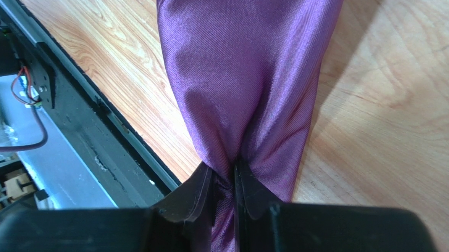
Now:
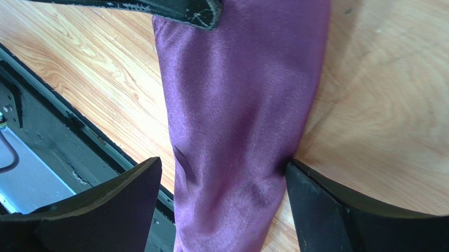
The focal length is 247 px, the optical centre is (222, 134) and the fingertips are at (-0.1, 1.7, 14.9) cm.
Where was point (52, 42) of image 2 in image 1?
[87, 24]
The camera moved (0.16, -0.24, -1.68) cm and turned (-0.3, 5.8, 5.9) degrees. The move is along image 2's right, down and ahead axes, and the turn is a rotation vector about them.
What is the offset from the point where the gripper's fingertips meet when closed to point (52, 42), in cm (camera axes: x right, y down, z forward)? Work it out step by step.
In image 1: (87, 24)
Lens distortion: small, but there's too little parallax to triangulate reliably
Depth by eye ~ 23.4 cm
Right of the camera ~ -16.4 cm
Down from the camera ~ -8.9 cm
From the fingertips = (right, down, depth) - fingertips = (-16.4, -8.9, 23.4) - (-0.1, 1.7, 14.9) = (-16.3, -10.6, 8.5) cm
Is that point where the fingertips would close? no
